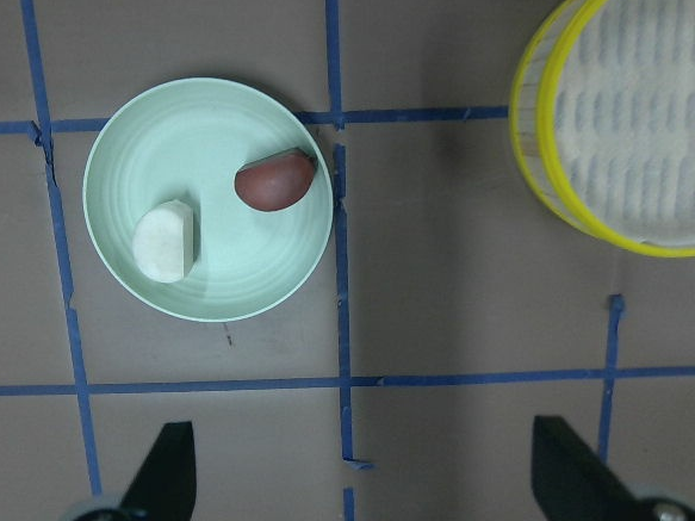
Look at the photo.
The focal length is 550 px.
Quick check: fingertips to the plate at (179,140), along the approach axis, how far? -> 30.1 cm.
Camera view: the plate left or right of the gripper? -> Left.
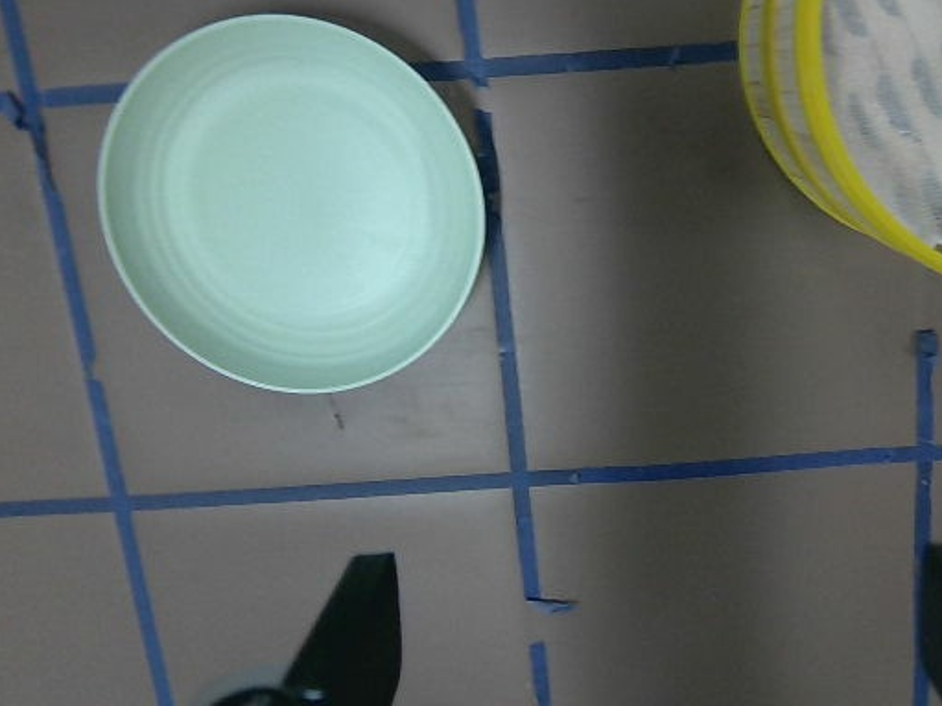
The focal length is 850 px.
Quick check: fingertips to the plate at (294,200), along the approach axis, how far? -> 31.2 cm.
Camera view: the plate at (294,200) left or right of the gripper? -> Left.
